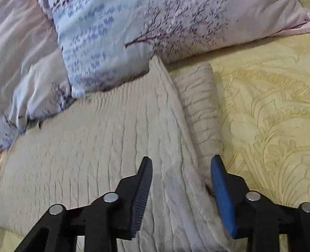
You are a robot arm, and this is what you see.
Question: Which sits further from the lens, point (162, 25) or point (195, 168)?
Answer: point (162, 25)

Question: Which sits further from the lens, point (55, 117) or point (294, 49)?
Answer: point (55, 117)

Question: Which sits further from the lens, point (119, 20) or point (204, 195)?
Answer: point (119, 20)

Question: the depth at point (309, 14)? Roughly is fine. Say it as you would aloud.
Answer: nineteen centimetres

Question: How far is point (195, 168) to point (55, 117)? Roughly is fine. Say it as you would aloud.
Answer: thirty-four centimetres

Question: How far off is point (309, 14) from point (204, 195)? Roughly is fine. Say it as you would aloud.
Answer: thirty-two centimetres

